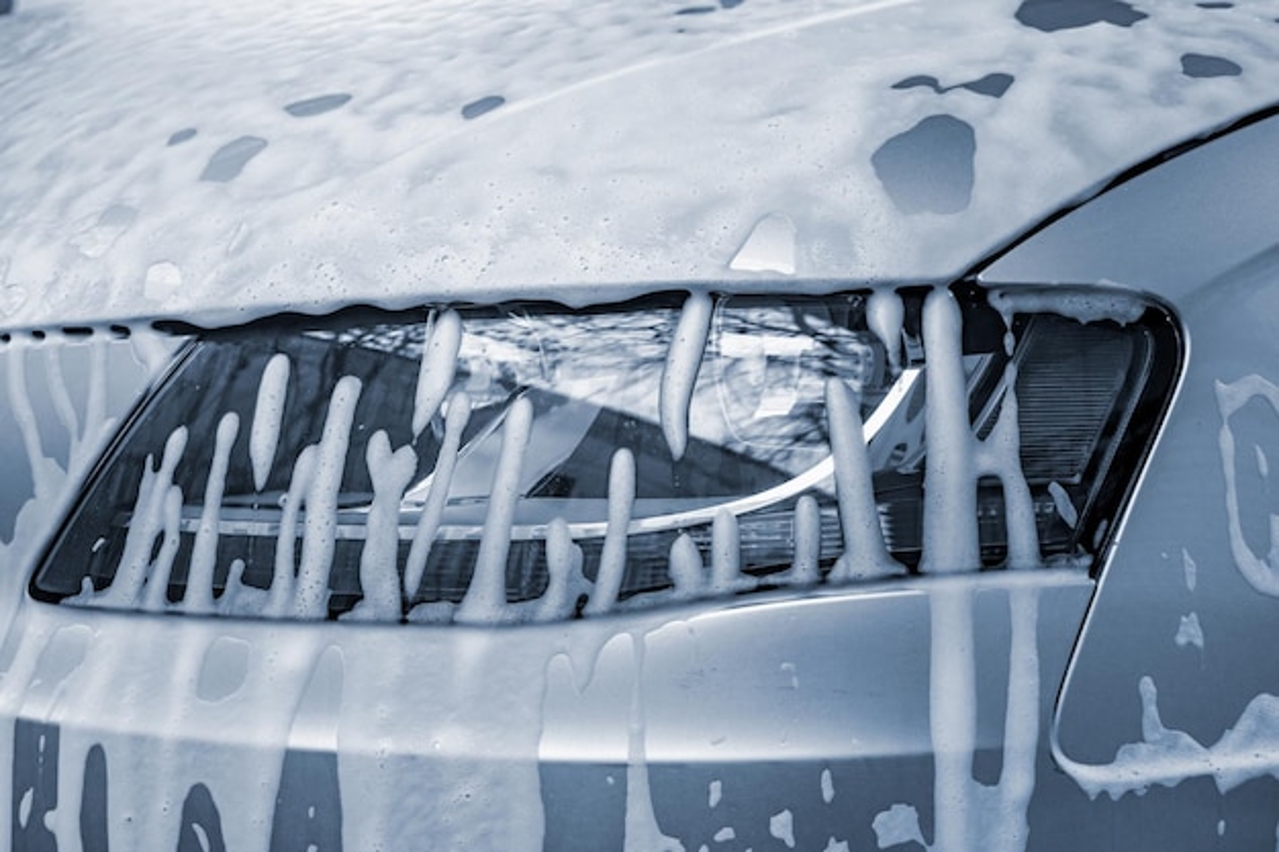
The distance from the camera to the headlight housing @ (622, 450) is 111.9 centimetres.
